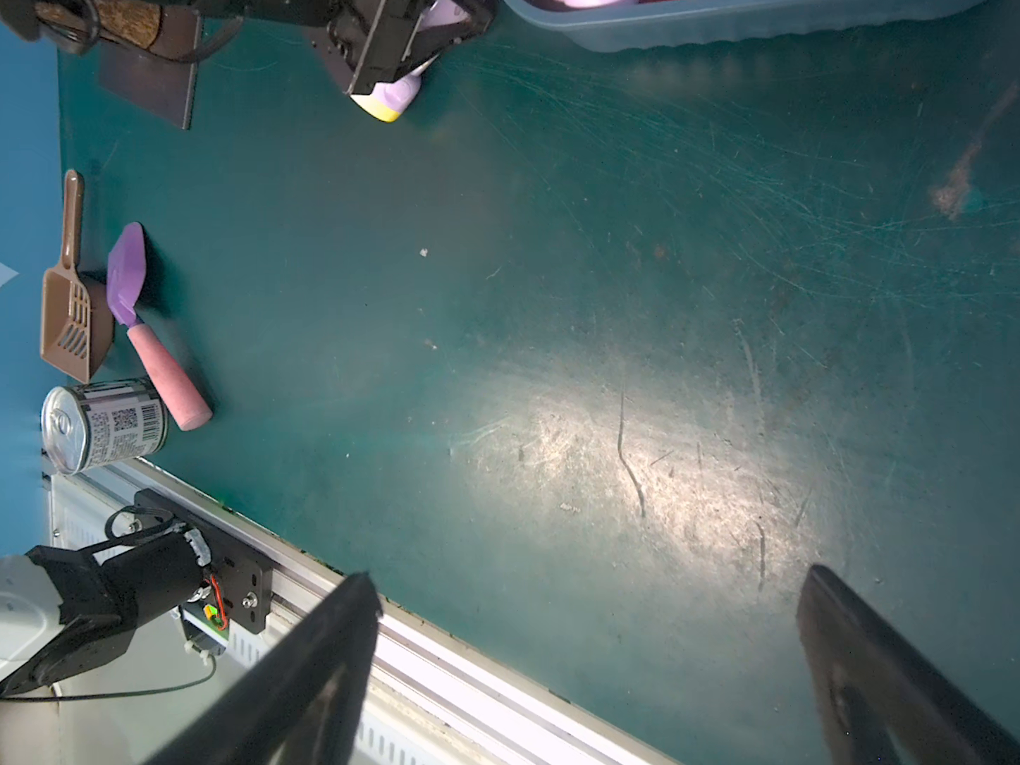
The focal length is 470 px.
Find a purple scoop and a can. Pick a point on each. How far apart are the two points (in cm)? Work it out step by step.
Purple scoop: pixel (129, 251), depth ≈ 45.5 cm
Can: pixel (105, 421), depth ≈ 43.0 cm
Difference in the image plane ≈ 14.9 cm
Depth difference = 45.5 − 43.0 = 2.5 cm
Total distance = √(difference in the image plane² + depth difference²) = √(14.9² + 2.5²) = 15.1 cm
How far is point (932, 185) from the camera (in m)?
0.22
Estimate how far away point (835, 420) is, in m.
0.24
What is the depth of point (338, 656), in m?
0.08
